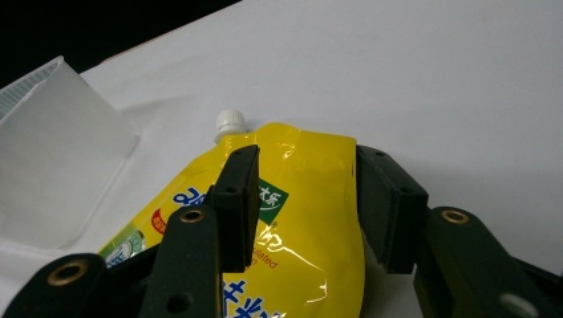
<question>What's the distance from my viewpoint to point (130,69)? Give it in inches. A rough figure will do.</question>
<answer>17 in.</answer>
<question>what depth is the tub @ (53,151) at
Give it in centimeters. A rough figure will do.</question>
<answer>22 cm.</answer>
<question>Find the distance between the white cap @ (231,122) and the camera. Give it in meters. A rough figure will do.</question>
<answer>0.20 m.</answer>
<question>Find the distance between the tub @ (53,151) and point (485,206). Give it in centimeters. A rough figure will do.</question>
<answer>28 cm.</answer>
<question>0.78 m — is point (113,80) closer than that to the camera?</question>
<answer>Yes.</answer>
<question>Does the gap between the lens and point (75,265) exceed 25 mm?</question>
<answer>Yes.</answer>
